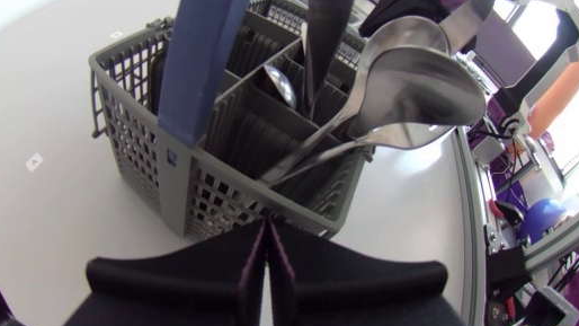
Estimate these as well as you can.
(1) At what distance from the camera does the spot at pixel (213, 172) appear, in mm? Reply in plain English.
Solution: The depth is 102 mm.
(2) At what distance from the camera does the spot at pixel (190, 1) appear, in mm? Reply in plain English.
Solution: The depth is 63 mm.
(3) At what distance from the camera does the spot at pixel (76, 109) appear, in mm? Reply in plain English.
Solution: The depth is 195 mm.
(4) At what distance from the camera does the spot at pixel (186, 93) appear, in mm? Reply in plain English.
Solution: The depth is 84 mm.
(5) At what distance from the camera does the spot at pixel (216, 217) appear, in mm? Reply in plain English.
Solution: The depth is 138 mm.
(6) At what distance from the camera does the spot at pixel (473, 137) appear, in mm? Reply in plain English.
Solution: The depth is 430 mm.
